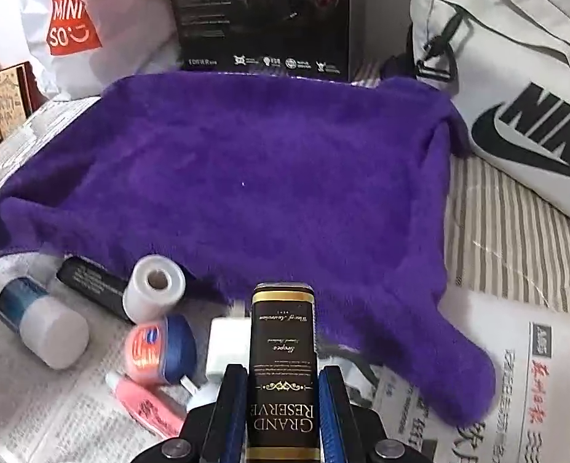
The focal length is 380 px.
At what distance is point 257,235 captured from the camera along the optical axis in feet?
0.784

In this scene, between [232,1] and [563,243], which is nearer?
[563,243]

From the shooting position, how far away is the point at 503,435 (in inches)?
5.59

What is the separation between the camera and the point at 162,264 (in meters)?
0.191

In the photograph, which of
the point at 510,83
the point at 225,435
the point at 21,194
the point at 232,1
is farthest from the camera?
the point at 232,1

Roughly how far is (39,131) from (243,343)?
0.425 metres

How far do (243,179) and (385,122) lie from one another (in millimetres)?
127

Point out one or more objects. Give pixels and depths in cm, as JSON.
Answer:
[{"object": "black gold-lettered tube", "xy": [283, 398], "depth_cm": 10.4}]

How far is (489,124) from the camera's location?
25.4 cm

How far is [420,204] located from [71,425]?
244mm

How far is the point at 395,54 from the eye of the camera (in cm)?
43.2

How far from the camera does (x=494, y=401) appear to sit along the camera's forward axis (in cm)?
15.5

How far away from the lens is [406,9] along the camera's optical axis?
0.384m

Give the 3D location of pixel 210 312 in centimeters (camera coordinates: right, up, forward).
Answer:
(-4.2, -4.5, 20.8)

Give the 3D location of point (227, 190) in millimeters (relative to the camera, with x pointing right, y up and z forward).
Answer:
(-42, 30, 272)

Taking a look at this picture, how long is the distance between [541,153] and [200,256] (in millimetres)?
244

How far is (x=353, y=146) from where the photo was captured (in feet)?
0.976

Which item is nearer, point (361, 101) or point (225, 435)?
point (225, 435)
